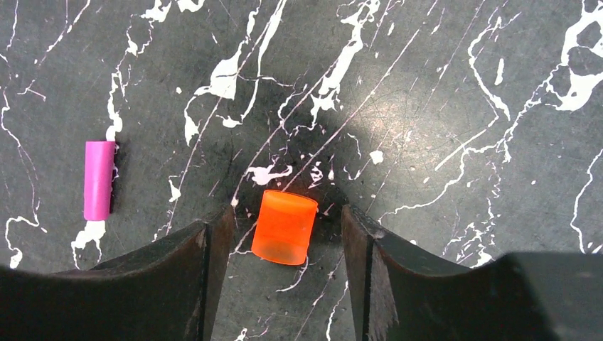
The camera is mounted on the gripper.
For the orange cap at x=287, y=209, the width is 2.5 centimetres.
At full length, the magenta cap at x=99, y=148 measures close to 4.0 centimetres.
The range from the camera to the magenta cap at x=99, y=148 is 14.5 centimetres.
